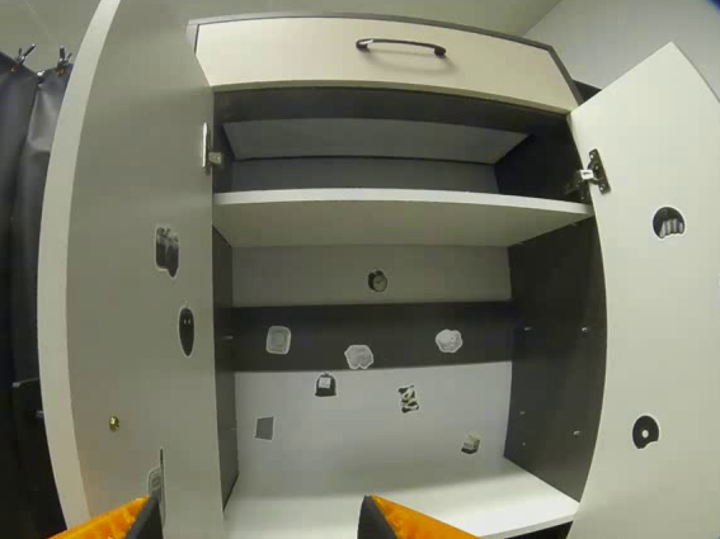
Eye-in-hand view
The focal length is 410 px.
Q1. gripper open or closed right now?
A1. It's open, with a clear gap between the two orange fingers.

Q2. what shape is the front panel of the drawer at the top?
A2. Wide rectangle, looks slightly curved

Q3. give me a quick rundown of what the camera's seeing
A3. An open cabinet with pale doors swung out to both sides and a dark and light interior. Small cutout pictures or stickers are scattered over the back panel and the doors. Two orange gripper fingertips show at the bottom edge.

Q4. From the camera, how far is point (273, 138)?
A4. approx. 24.0 inches

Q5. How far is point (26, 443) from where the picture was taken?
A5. approx. 19.7 inches

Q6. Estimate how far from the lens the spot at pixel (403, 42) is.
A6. approx. 17.6 inches

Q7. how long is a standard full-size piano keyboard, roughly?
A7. About 1.2 m

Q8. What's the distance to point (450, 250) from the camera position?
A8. approx. 28.5 inches

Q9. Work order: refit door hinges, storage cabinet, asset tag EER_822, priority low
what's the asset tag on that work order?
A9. The asset tag is EER_822.

